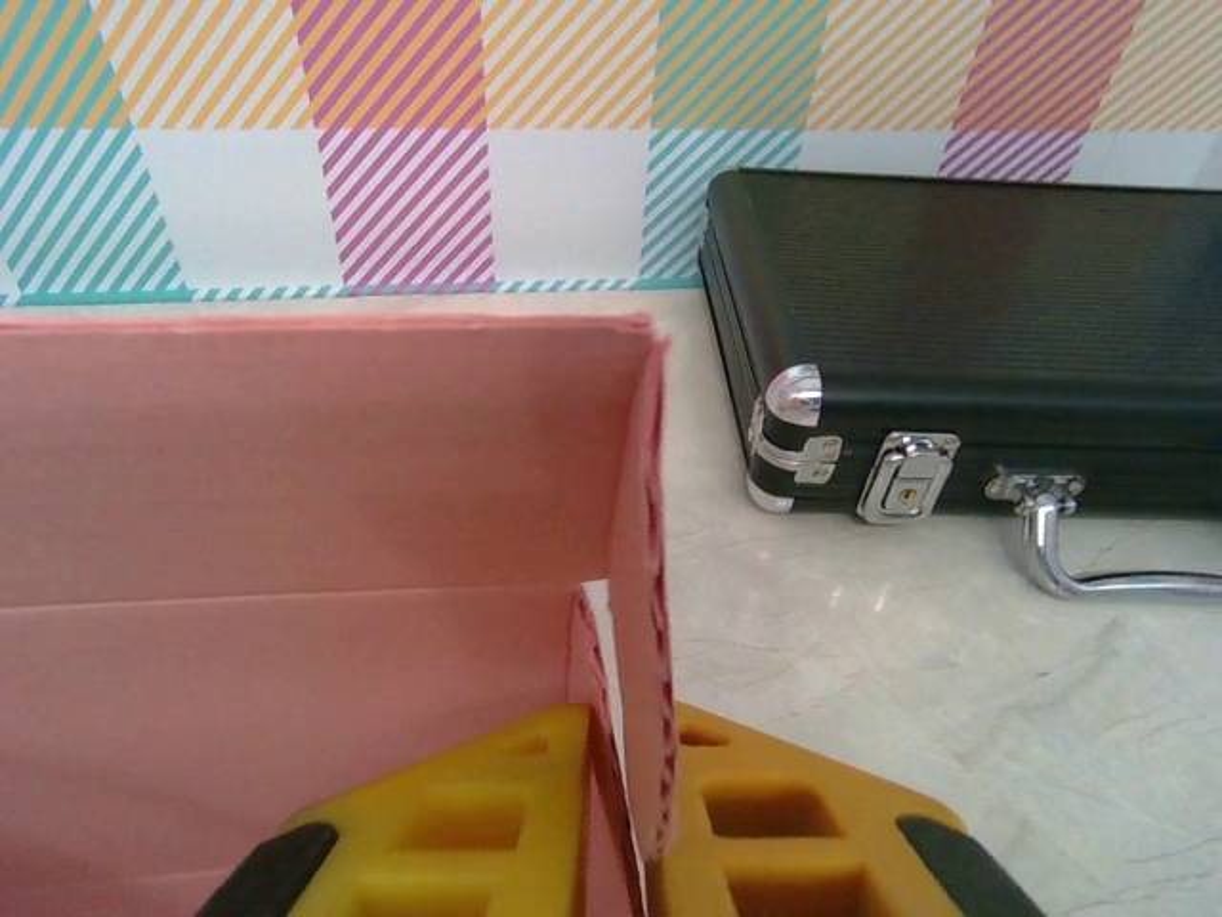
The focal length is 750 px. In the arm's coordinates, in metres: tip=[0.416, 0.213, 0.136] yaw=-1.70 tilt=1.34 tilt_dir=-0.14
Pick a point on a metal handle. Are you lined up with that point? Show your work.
Metal handle: pixel (1096, 585)
Going straight down, the gripper lands: below the image
Offset right in the image ≈ 0.177 m
Offset up in the image ≈ 0.127 m
Image right, in the arm's axes = (cos(yaw), sin(yaw)) = (cos(-1.70), sin(-1.70)) = (-0.129, -0.992)
Image up, in the arm's axes = (-sin(yaw), cos(yaw)) = (0.992, -0.129)
Move = offset right × image right + offset up × image up = 0.177 × (-0.129, -0.992) + 0.127 × (0.992, -0.129) = (0.103, -0.192) m
New position = tip + move = (0.416, 0.213) + (0.103, -0.192) = (0.519, 0.021) m
Distance to move = √(0.103² + (-0.192)²) = 0.218 m
Lined up (within 0.02 m)? 0.218 ≥ 0.02, so no
